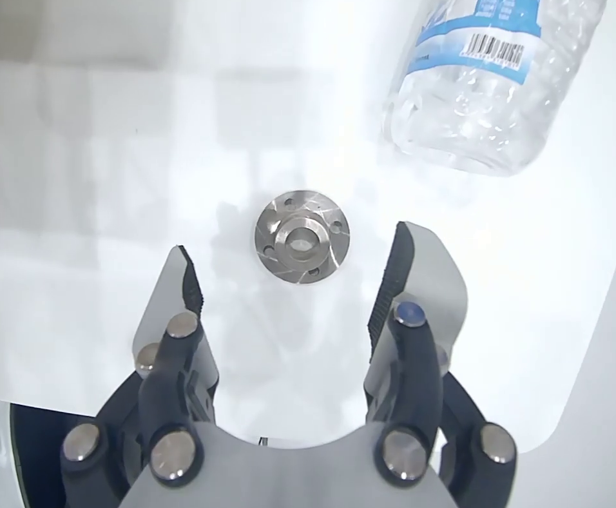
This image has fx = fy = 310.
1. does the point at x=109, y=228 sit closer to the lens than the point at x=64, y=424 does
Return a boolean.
true
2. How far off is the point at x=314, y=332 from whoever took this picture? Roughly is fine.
21 cm
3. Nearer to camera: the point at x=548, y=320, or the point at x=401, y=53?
the point at x=401, y=53
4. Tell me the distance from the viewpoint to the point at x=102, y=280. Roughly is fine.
21 cm
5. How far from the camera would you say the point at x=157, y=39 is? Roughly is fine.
17 cm
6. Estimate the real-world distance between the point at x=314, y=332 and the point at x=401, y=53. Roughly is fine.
18 cm
